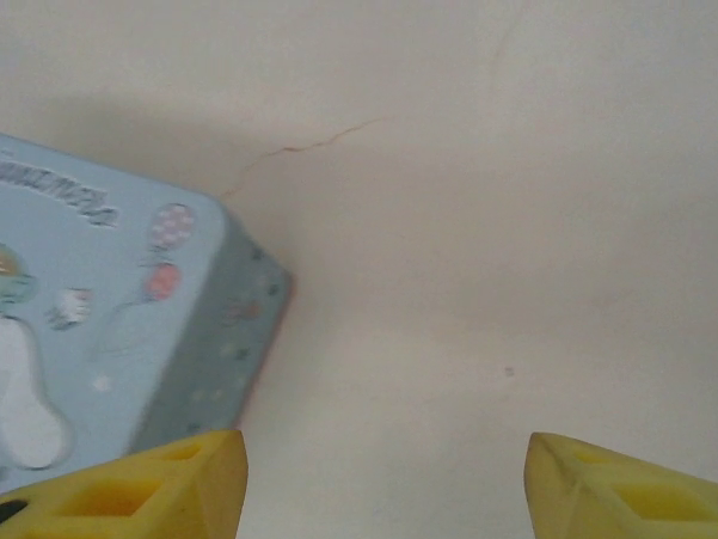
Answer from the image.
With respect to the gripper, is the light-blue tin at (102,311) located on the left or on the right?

left

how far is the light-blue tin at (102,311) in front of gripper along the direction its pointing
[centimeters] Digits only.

6.4

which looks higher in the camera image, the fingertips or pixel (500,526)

the fingertips

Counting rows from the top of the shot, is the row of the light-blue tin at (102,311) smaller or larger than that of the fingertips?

smaller

